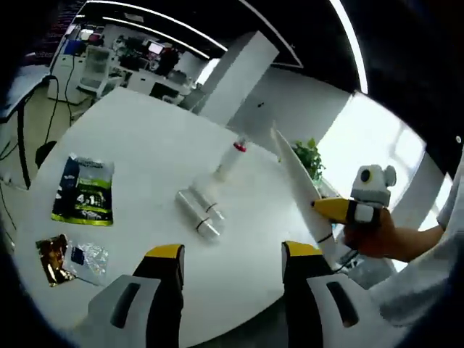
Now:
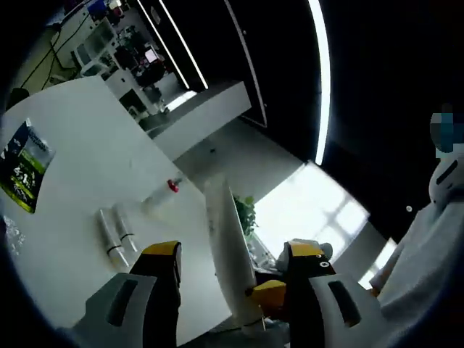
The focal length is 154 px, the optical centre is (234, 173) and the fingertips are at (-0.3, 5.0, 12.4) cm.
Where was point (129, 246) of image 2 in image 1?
[216, 216]
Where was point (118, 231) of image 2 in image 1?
[202, 205]
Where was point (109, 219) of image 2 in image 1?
[191, 197]
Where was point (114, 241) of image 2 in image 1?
[200, 216]
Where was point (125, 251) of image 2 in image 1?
[213, 222]
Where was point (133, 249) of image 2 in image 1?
[219, 218]
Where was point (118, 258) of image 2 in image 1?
[208, 231]
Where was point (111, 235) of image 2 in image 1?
[196, 211]
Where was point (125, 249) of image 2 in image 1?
[213, 220]
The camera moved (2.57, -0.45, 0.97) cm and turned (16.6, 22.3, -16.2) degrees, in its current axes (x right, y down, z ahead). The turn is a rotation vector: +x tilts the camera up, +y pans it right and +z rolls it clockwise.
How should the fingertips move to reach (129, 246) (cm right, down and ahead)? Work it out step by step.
Match in image 1: (216, 216)
Lens distortion: too large to triangulate
Depth by eye ≈ 22.5 cm
Right of the camera ≈ -20.7 cm
Down from the camera ≈ 14.4 cm
Offset = (right, down, depth) - fingertips = (-20.7, 14.4, 22.5) - (-0.3, 5.0, 12.4) = (-20.4, 9.4, 10.1) cm
Between the fingers? no
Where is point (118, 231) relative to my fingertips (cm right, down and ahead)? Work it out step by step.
Match in image 1: (202, 205)
Lens distortion: too large to triangulate
Depth by eye ≈ 22.8 cm
Right of the camera ≈ -23.4 cm
Down from the camera ≈ 11.6 cm
Offset = (right, down, depth) - fingertips = (-23.4, 11.6, 22.8) - (-0.3, 5.0, 12.4) = (-23.1, 6.6, 10.4) cm
Between the fingers? no
